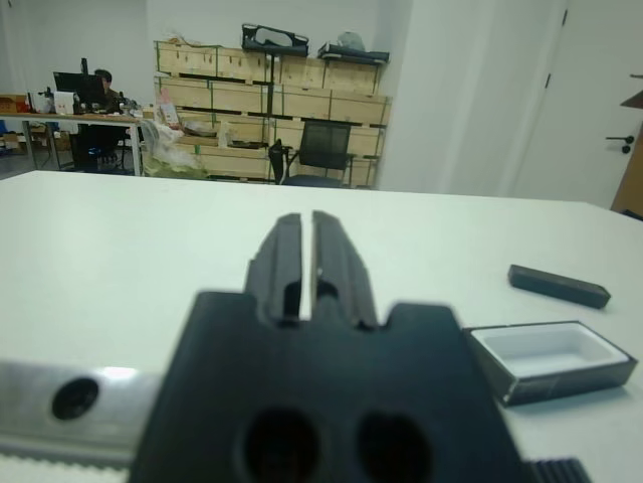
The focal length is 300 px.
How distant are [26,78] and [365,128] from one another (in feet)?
11.938

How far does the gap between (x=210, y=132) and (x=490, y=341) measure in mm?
2410

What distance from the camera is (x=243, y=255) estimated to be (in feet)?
1.082

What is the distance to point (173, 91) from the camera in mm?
2265

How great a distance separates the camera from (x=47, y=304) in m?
0.226

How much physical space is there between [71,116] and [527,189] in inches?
147.27

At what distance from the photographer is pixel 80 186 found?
1.799ft

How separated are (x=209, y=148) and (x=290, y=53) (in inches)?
40.31

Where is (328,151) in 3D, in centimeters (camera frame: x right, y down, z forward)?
(17.9, -67.7, 219.4)

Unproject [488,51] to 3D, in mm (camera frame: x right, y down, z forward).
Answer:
(1383, -1429, 2194)

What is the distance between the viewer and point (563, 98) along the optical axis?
81.75 inches

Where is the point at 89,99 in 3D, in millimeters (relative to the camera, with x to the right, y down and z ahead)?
(-1951, -1310, 2679)

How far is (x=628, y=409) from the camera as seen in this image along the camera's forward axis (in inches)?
6.64

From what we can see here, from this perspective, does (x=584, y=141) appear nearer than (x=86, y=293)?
No

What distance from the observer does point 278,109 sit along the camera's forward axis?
235.2cm

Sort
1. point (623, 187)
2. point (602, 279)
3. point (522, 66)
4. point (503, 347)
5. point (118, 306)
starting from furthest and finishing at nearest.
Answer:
1. point (522, 66)
2. point (623, 187)
3. point (602, 279)
4. point (118, 306)
5. point (503, 347)

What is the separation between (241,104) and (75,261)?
2313mm

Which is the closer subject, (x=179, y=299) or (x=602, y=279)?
(x=179, y=299)

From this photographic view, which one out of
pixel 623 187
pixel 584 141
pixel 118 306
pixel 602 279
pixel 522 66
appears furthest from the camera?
pixel 522 66

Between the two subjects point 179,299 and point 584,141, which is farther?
point 584,141

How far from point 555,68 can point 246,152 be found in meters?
2.359

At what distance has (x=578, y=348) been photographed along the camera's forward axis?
20.9cm

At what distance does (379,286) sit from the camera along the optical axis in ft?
0.936
